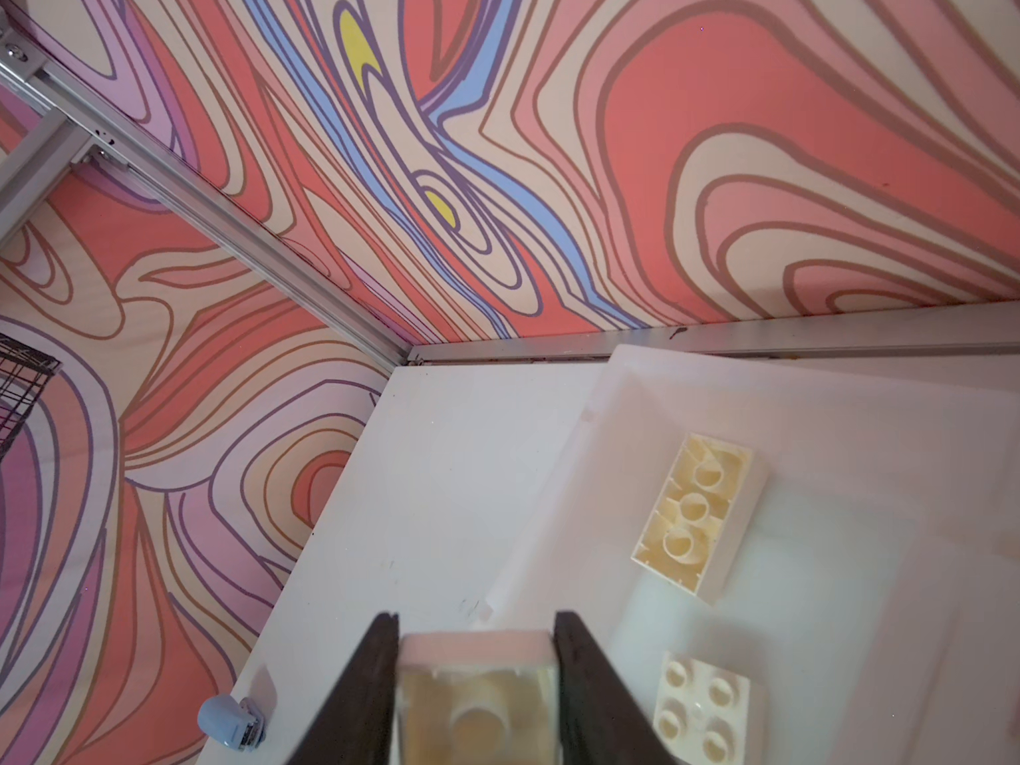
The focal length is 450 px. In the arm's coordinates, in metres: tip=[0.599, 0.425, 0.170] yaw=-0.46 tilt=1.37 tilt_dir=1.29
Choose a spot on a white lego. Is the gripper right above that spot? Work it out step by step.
White lego: pixel (475, 701)
Spot straight below the gripper: (475, 636)
Offset right in the picture ≈ 0.005 m
Offset up in the picture ≈ -0.013 m
Picture right, in the arm's axes = (cos(yaw), sin(yaw)) = (cos(-0.46), sin(-0.46)) = (0.896, -0.444)
Picture up, in the arm's axes = (-sin(yaw), cos(yaw)) = (0.444, 0.896)
Move = offset right × picture right + offset up × picture up = 0.005 × (0.896, -0.444) + (-0.013) × (0.444, 0.896) = (-0.001, -0.014) m
New position = tip + move = (0.599, 0.425) + (-0.001, -0.014) = (0.598, 0.411) m
Length of the move = √((-0.001)² + (-0.014)²) = 0.014 m
Lined up (within 0.02 m)? 0.014 < 0.02, so yes
